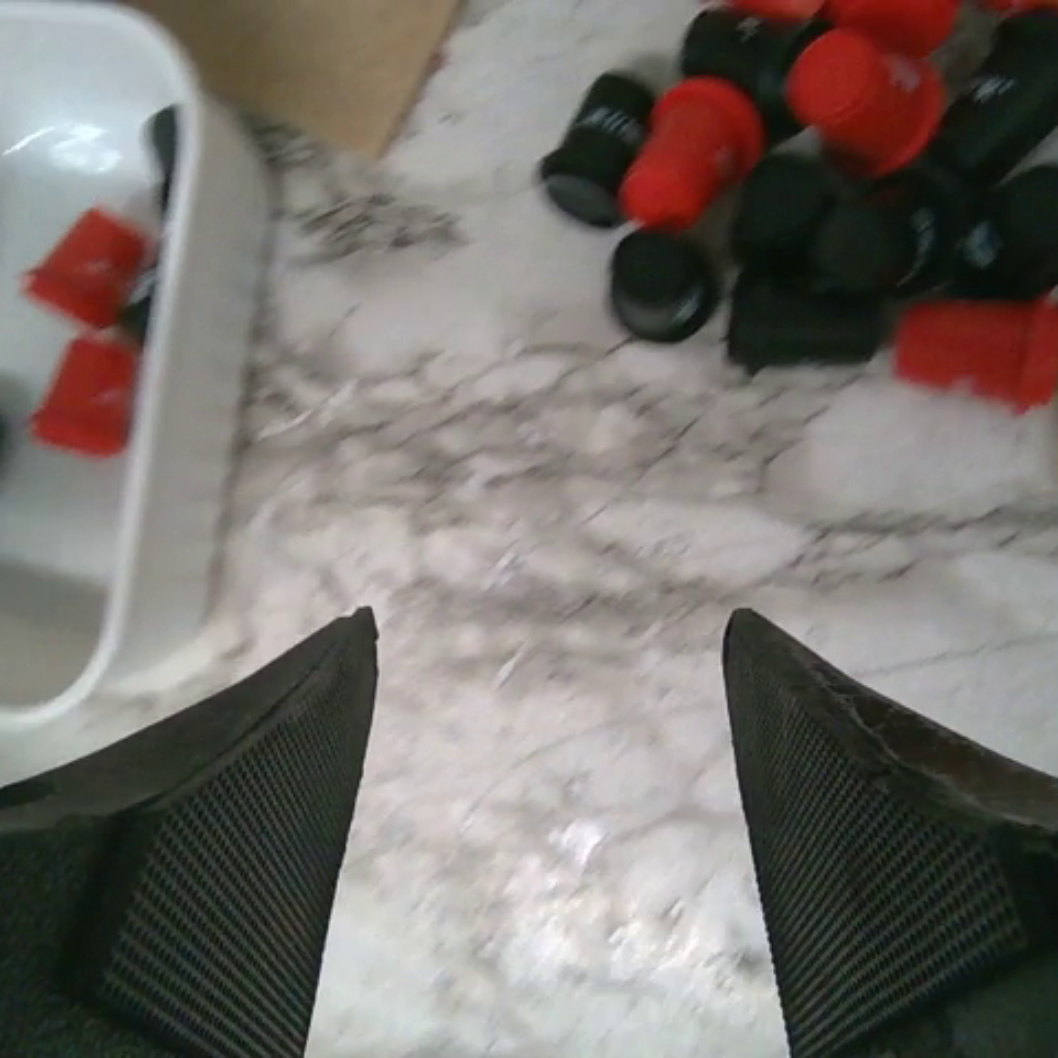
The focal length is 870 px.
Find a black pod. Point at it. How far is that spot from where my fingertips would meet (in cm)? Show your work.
Where the fingertips would meet: at (529, 638), depth ~ 14.9 cm
Black pod: at (585, 175), depth ~ 27.2 cm
Ahead = object depth - fingertip depth = 27.2 - 14.9 = 12.3 cm
Right of the fingertips ~ 1.3 cm
Down from the fingertips ~ -13.1 cm
Straight-line distance = sqrt(ahead**2 + right**2 + down**2) = sqrt(12.3**2 + 1.3**2 + (-13.1)**2) = 18.0 cm
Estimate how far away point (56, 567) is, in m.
0.36
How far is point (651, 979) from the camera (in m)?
0.30
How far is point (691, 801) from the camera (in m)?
0.30
